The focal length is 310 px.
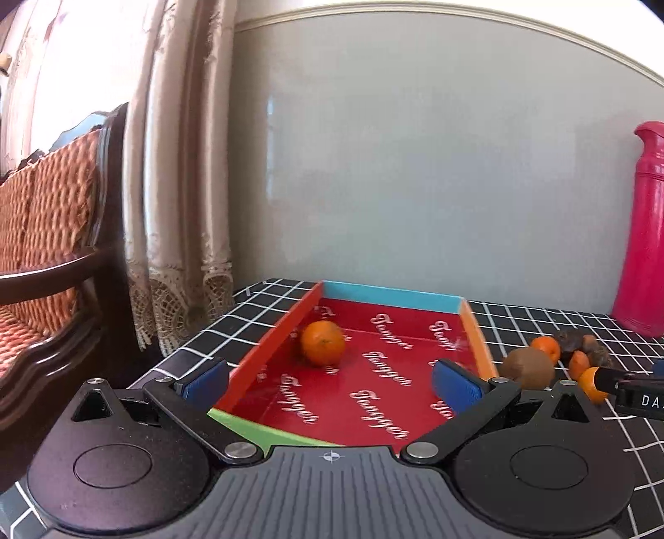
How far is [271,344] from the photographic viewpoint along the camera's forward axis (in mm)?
231

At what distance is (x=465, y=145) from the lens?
1.459ft

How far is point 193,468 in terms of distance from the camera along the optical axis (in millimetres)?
51

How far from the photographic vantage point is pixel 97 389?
72mm

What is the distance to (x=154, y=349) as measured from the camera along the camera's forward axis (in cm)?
52.1

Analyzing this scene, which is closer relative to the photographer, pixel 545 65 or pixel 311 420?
pixel 311 420

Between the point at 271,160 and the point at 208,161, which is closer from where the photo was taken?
the point at 208,161

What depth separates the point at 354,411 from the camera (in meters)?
0.228

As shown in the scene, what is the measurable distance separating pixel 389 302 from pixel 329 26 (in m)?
0.519

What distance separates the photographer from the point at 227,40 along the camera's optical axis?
0.410 meters

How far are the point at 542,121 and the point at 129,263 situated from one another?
769 millimetres

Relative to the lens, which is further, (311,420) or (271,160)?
(271,160)

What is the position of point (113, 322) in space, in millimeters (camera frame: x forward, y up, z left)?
(523, -76, 454)

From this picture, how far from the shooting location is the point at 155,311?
1.607 ft

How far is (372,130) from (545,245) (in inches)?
14.30

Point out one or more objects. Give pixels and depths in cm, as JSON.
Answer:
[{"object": "box", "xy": [408, 394], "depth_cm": 25.0}, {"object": "curtain", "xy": [179, 174], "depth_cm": 46.4}]

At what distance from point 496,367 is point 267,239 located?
0.456 metres

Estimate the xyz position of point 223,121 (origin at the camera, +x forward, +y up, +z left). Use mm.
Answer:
(471, 292, 193)
